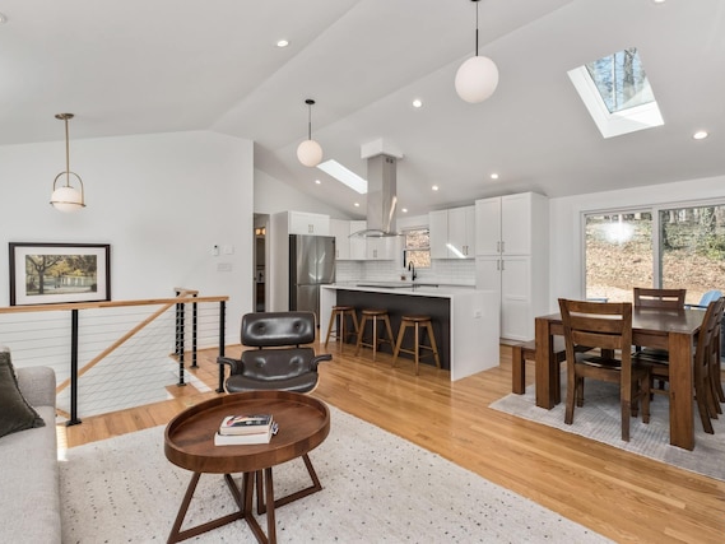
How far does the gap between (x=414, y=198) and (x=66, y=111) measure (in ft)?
16.0

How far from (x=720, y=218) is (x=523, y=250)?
215 cm

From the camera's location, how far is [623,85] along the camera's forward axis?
392 centimetres

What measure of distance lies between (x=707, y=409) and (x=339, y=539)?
2.88 metres

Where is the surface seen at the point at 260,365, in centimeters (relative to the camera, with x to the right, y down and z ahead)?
(-84, 77, 328)

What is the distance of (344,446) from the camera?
2632 mm

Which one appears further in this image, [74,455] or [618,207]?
[618,207]

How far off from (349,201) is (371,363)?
3.84 metres

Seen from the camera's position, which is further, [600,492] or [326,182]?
[326,182]

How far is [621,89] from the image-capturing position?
395 cm

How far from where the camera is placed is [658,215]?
4851mm

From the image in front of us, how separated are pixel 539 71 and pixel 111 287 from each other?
5421 millimetres

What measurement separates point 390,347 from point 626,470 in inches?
124

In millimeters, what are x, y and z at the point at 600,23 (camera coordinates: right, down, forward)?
(1815, -1892, 2977)

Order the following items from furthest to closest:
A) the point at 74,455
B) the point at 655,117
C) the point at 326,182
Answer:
1. the point at 326,182
2. the point at 655,117
3. the point at 74,455

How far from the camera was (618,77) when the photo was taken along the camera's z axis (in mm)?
3893

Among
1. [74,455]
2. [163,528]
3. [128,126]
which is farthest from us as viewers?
[128,126]

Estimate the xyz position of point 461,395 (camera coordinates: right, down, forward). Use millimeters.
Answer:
(913, 1133, 3609)

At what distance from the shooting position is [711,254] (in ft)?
14.7

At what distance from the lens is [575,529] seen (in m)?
1.78

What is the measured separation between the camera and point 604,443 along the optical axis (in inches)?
103

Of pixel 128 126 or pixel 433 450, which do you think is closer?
pixel 433 450

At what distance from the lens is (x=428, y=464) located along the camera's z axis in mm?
2384
